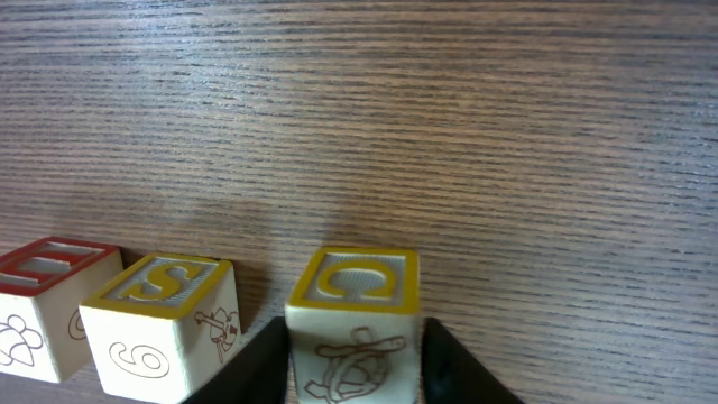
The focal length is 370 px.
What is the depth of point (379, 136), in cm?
9.4
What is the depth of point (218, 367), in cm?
10.8
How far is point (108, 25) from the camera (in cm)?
9.6
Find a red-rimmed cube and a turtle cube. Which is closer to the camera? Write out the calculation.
Red-rimmed cube: pixel (56, 269), depth ≈ 10.7 cm
Turtle cube: pixel (352, 304), depth ≈ 7.8 cm
Comparison: 7.8 < 10.7
Closer: turtle cube
